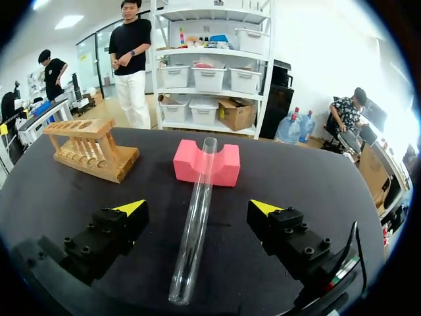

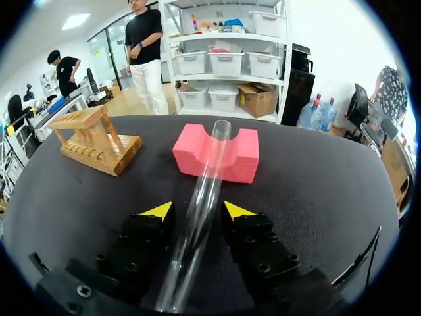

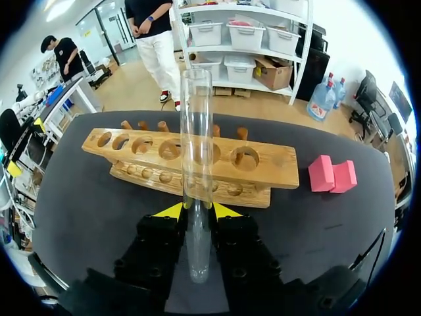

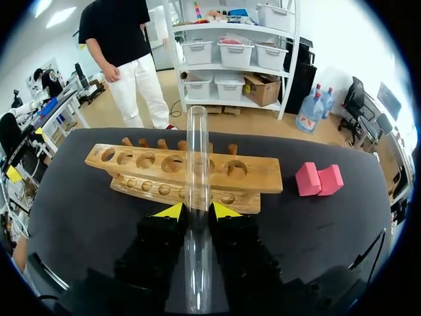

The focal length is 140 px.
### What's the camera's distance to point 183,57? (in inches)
47.8 inches

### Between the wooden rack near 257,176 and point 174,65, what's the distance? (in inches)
55.0 inches

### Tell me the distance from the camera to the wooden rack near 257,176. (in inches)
4.5 inches

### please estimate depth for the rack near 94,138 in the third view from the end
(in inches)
5.0 inches

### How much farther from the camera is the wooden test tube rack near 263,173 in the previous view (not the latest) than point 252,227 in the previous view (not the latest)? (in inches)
0.9 inches

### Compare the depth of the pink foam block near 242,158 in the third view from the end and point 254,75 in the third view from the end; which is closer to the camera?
the pink foam block near 242,158 in the third view from the end

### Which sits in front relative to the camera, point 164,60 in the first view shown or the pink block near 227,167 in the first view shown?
the pink block near 227,167 in the first view shown

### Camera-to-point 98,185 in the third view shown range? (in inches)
7.7 inches

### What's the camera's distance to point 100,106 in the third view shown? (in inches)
69.1 inches

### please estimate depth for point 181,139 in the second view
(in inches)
5.6 inches

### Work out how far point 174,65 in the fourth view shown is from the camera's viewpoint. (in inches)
45.0 inches

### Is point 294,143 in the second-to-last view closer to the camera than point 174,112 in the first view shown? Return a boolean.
true

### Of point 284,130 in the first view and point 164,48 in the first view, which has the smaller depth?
point 164,48 in the first view

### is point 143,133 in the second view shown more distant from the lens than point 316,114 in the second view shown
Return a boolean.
false

